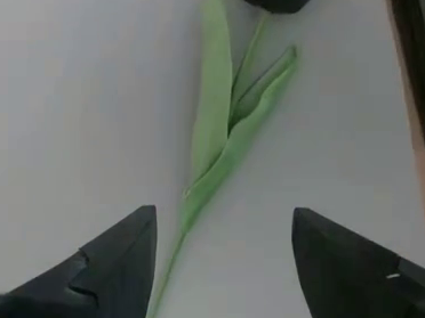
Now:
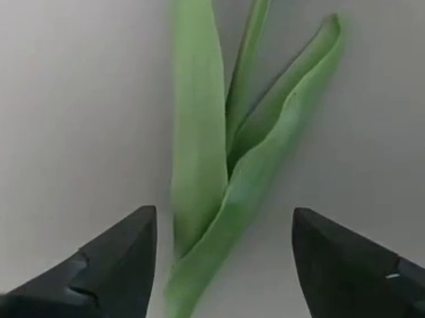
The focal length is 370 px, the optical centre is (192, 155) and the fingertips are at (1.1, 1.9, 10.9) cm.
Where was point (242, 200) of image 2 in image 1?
[233, 152]
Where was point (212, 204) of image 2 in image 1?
[216, 153]
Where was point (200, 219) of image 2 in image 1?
[208, 160]
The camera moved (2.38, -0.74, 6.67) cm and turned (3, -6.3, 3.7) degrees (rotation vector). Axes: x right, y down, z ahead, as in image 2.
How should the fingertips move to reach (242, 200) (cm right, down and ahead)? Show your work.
In image 1: (233, 152)
Lens distortion: small
Without the rotation = (233, 152) rotated by (-3, 6.3, -3.7) degrees = (275, 167)
Shift in x = 275 - 242 = 33 px
Pixels from centre = 275 - 192 = 83 px
Depth = (focal length * move right - pixels from centre * move ahead) / shift = (370 * 2.38 - 83 * 6.67) / 33 = (880.6 - 553.61) / 33 = 326.99 / 33 = 9.9 cm
Right of the camera = (x - centre x) * depth / focal length = (242 - 192) * 9.9 / 370 = 1.3 cm
Down from the camera = (y - centre y) * depth / focal length = (200 - 155) * 9.9 / 370 = 1.2 cm
Offset = (right, down, depth) - fingertips = (1.3, 1.2, 9.9) - (1.1, 1.9, 10.9) = (0.2, -0.7, -1.0) cm
Between the fingers? yes
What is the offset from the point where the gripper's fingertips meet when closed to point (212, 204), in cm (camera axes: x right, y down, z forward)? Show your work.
In image 1: (216, 153)
Lens distortion: small
Without the rotation = (216, 153) rotated by (-3, 6.3, -3.7) degrees = (258, 170)
Shift in x = 258 - 212 = 46 px
Pixels from centre = 258 - 192 = 66 px
Depth = (focal length * move right - pixels from centre * move ahead) / shift = (370 * 2.38 - 66 * 6.67) / 46 = (880.6 - 440.22) / 46 = 440.38 / 46 = 9.6 cm
Right of the camera = (x - centre x) * depth / focal length = (212 - 192) * 9.6 / 370 = 0.5 cm
Down from the camera = (y - centre y) * depth / focal length = (204 - 155) * 9.6 / 370 = 1.3 cm
Offset = (right, down, depth) - fingertips = (0.5, 1.3, 9.6) - (1.1, 1.9, 10.9) = (-0.6, -0.6, -1.3) cm
Between the fingers? maybe
